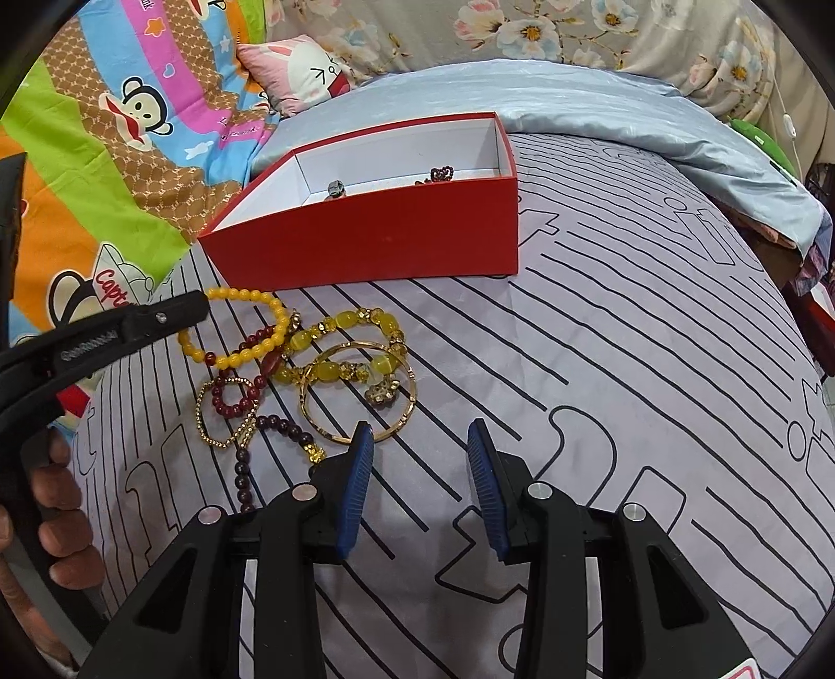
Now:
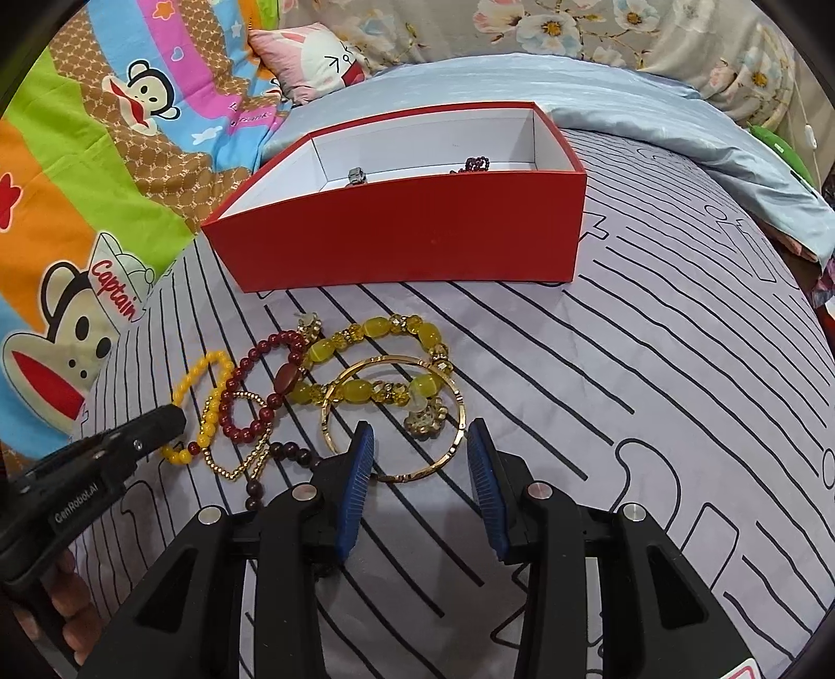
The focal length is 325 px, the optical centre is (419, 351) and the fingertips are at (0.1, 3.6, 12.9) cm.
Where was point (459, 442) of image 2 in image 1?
[410, 411]
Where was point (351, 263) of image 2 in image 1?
[328, 267]
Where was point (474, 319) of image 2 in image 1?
[428, 309]
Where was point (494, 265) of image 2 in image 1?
[449, 262]
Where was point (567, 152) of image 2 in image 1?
[511, 159]
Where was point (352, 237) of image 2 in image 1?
[325, 245]
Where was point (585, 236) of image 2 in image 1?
[536, 233]
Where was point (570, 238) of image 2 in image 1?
[511, 236]
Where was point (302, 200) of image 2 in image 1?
[287, 213]
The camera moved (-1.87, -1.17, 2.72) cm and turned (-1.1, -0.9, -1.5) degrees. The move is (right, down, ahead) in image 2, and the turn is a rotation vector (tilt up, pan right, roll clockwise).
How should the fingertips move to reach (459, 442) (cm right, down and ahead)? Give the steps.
Match in image 1: (410, 411)
Lens distortion: small
With the camera's turn undone = (410, 411) rotated by (1.1, 0.9, 1.5) degrees = (414, 404)
Disparity in x = 414 − 459 = -45 px
Pixels from centre = 414 − 419 = -5 px
Depth = (focal length × move right − pixels from centre × move ahead) / disparity = (325 × (-1.87) − (-5) × 2.72) / (-45) = (-607.75 − (-13.6)) / (-45) = -594.15 / (-45) = 13.2 cm
Right of the camera = (x − centre x) × depth / focal length = (459 − 419) × 13.2 / 325 = 1.6 cm
Down from the camera = (y − centre y) × depth / focal length = (442 − 351) × 13.2 / 325 = 3.7 cm
Offset = (right, down, depth) − fingertips = (1.6, 3.7, 13.2) − (0.1, 3.6, 12.9) = (1.5, 0.1, 0.3) cm
Is that point where the fingertips would close? yes
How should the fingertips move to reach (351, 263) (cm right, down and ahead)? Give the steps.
Match in image 1: (328, 267)
Lens distortion: too large to triangulate
Estimated depth ≈ 18.0 cm
Right of the camera ≈ -3.9 cm
Down from the camera ≈ -5.1 cm
Offset = (right, down, depth) − fingertips = (-3.9, -5.1, 18.0) − (0.1, 3.6, 12.9) = (-4.0, -8.7, 5.1) cm
Is that point where the fingertips would close? no
